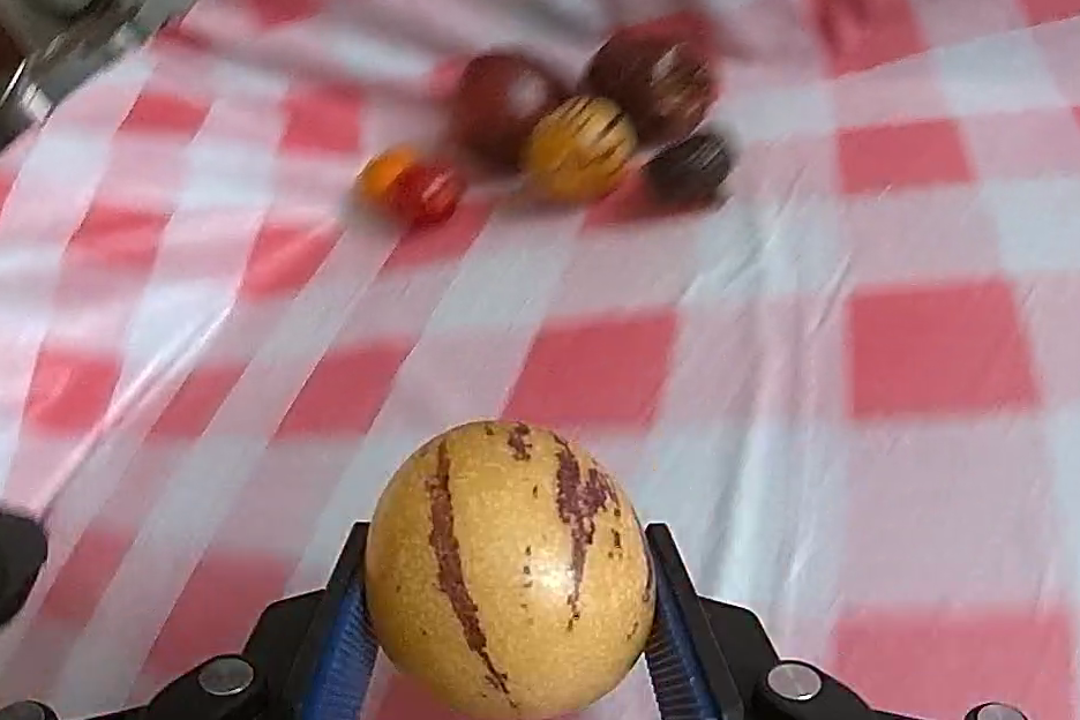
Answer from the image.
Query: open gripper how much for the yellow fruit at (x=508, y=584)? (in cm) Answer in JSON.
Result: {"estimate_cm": 4.0}
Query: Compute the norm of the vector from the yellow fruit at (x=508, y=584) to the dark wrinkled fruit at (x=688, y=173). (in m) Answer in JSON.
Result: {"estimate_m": 0.212}
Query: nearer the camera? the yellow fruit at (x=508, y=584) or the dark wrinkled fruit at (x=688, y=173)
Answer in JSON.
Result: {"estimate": "yellow fruit"}
